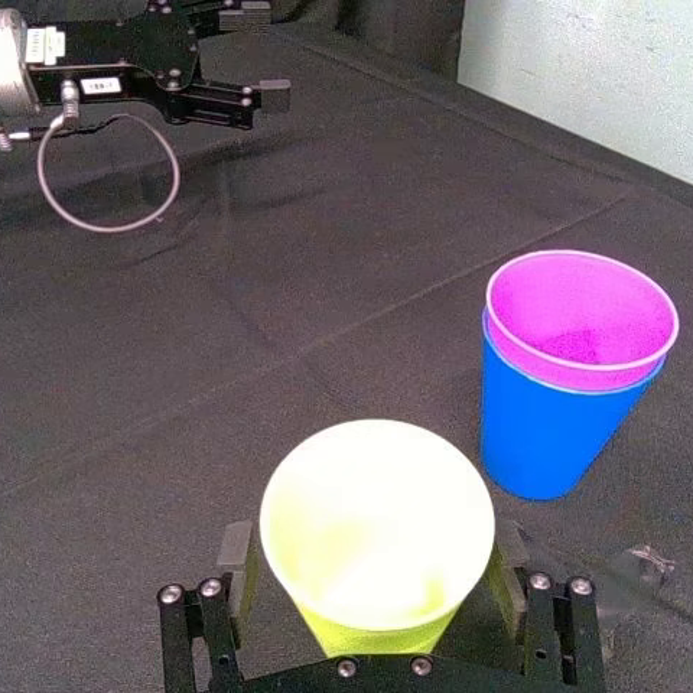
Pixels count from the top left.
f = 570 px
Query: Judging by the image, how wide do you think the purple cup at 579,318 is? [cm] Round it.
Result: Approximately 6 cm.
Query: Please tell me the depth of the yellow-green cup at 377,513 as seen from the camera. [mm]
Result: Its depth is about 181 mm.
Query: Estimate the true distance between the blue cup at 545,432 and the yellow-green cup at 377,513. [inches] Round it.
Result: About 3 in, straight-line.
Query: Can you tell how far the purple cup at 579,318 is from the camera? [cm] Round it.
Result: That's 23 cm.
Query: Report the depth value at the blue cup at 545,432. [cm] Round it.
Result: It's about 21 cm away.
